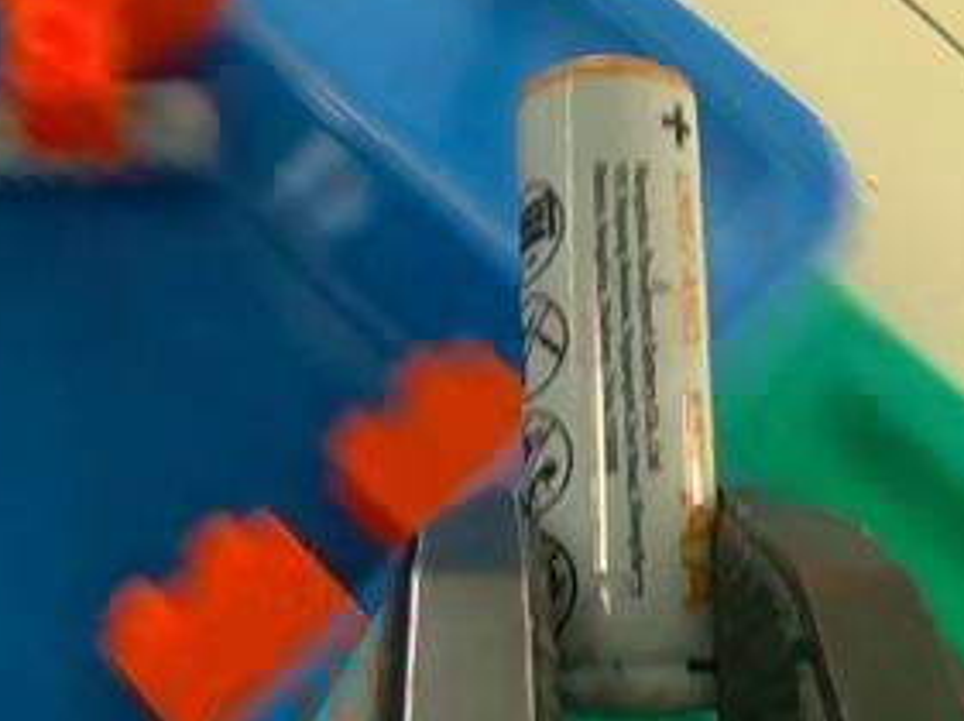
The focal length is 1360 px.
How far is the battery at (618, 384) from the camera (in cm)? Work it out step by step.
Physical size ≈ 1.3 cm
Endpoints: (531, 386), (713, 382)
Size in pixels = √((713 − 531)² + (386 − 382)²) = 182 px
Depth = focal length × physical size / size in pixels = 1360 × 1.3 / 182 = 9.7 cm
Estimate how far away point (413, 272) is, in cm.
22.7
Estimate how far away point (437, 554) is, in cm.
8.3
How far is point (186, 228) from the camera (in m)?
0.225
